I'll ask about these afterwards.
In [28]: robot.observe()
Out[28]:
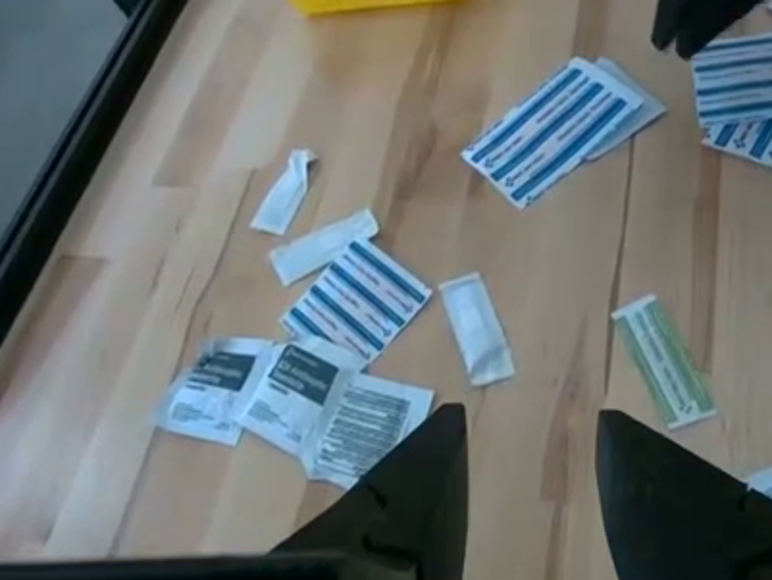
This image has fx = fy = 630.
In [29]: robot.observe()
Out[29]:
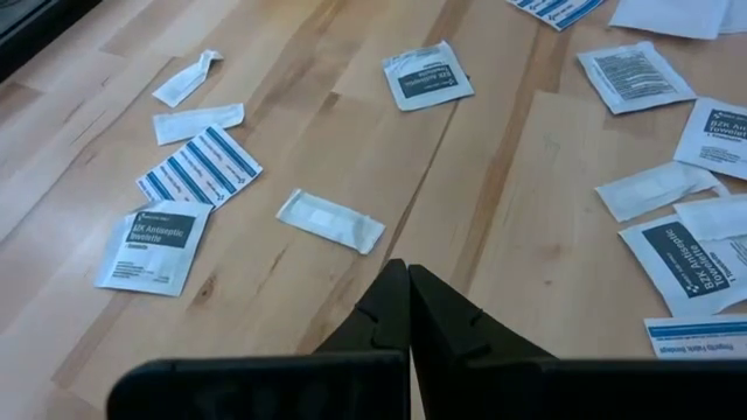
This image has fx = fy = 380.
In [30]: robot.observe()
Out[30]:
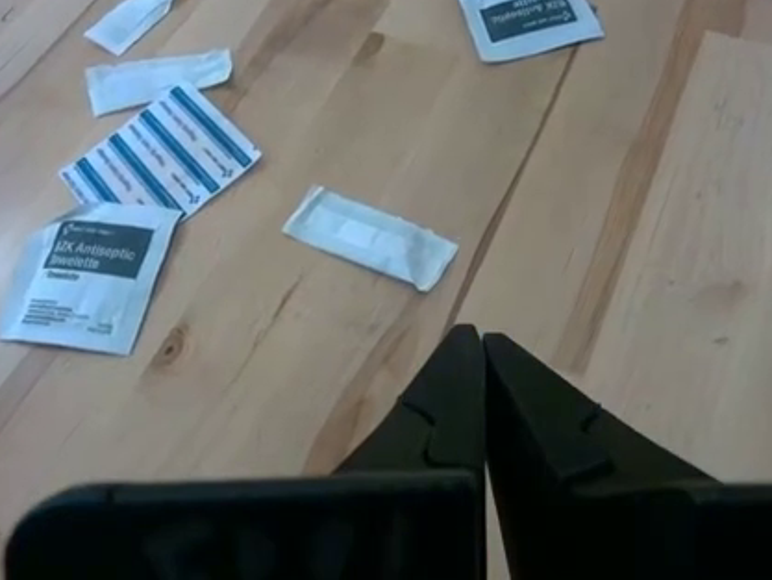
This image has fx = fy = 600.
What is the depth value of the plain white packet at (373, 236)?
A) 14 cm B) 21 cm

B)

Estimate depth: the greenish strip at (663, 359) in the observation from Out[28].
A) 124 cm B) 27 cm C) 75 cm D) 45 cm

B)

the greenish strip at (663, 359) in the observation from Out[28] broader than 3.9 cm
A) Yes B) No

B)

